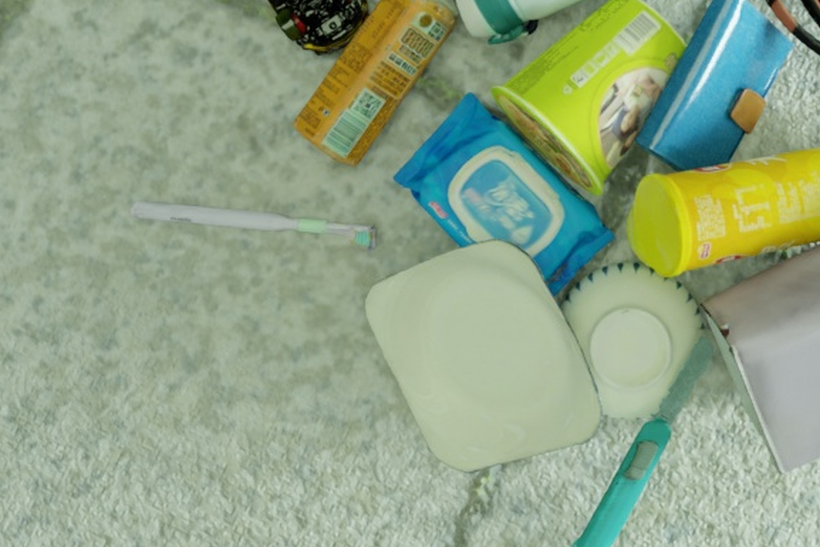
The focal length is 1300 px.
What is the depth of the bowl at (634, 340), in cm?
96.0
